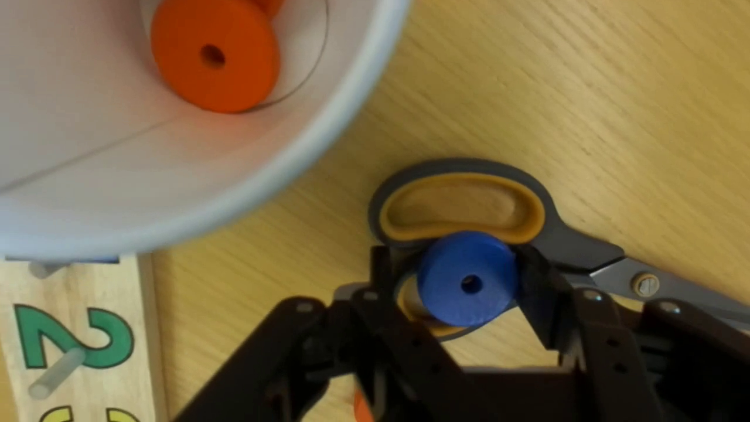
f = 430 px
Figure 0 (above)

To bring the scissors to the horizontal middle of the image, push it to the left.
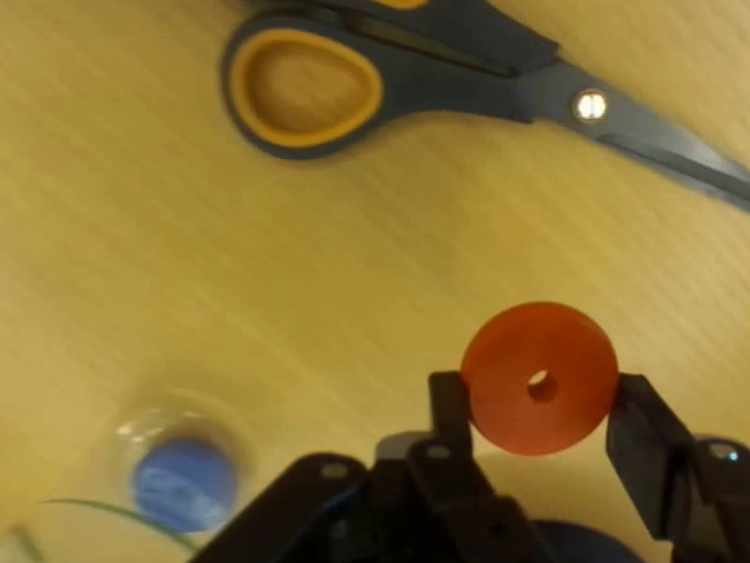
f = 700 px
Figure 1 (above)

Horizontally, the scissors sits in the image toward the right.
